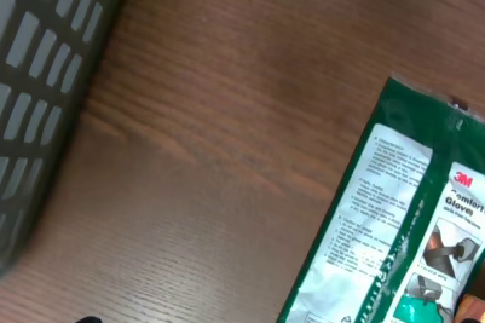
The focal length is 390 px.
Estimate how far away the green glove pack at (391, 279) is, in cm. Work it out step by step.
True size ~ 12.1 cm
Edges: (313, 244), (453, 307)
Size in pixels = sqrt((453 - 313)**2 + (307 - 244)**2) = 154 px
Depth = focal length * true size / size in pixels = 390 * 12.1 / 154 = 30.6 cm
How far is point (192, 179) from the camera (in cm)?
31.1
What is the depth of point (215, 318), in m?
0.32
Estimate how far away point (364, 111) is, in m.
0.32
